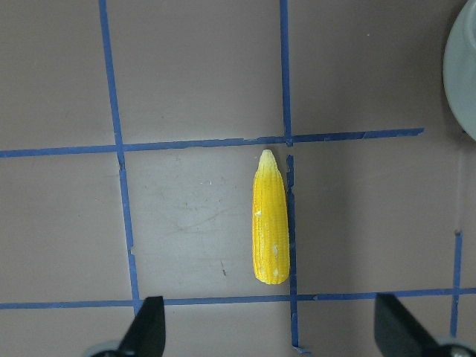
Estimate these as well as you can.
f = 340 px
[INFO] estimated width of the corn at (270, 230): 0.05 m
[INFO] approx. length of the corn at (270, 230): 0.18 m
[INFO] depth to the corn at (270, 230): 0.45 m
